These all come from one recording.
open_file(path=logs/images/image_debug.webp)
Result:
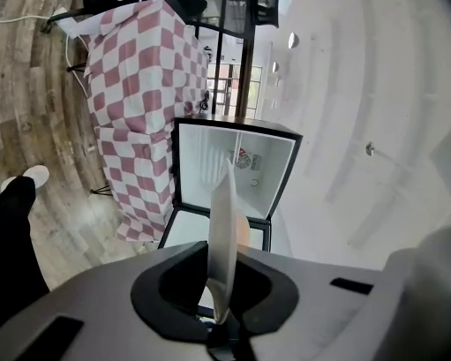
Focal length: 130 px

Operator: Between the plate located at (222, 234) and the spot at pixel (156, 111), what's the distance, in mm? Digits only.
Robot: 423
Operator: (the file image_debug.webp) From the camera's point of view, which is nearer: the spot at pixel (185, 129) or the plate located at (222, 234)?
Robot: plate located at (222, 234)
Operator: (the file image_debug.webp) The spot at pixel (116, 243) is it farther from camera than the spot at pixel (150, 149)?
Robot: Yes.
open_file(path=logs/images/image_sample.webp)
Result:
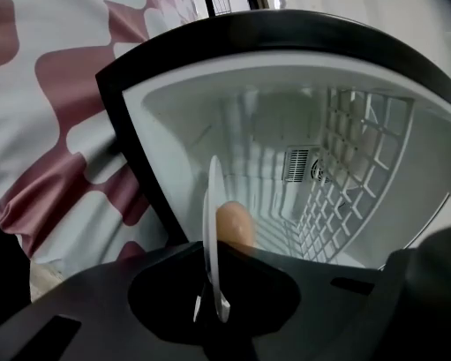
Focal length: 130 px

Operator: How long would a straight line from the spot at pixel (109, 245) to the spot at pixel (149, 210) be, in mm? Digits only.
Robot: 62
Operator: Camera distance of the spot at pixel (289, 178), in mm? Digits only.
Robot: 316
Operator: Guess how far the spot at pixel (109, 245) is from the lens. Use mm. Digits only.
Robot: 83
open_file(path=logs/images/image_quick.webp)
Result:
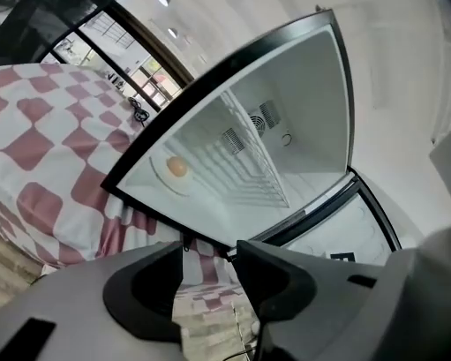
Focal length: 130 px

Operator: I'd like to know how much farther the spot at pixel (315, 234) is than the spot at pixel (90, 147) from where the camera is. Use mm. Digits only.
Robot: 114
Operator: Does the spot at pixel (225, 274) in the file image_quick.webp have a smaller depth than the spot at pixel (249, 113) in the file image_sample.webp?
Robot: No.
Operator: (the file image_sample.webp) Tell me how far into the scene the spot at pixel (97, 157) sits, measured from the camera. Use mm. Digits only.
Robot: 74
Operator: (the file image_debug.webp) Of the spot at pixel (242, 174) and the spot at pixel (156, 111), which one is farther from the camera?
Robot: spot at pixel (242, 174)
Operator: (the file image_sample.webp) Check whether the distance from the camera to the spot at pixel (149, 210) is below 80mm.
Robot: No.
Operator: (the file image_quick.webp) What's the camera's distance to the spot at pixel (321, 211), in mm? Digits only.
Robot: 314
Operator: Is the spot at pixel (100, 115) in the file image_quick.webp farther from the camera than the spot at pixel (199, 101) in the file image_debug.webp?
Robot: No.
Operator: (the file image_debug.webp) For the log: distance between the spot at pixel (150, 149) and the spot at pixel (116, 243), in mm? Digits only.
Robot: 1293
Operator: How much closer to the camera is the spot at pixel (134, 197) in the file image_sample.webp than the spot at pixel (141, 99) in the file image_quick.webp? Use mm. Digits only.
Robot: 403
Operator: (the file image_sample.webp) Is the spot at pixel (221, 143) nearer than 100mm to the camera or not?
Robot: No.
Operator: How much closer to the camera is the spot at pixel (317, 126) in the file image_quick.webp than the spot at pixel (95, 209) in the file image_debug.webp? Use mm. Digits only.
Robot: 447
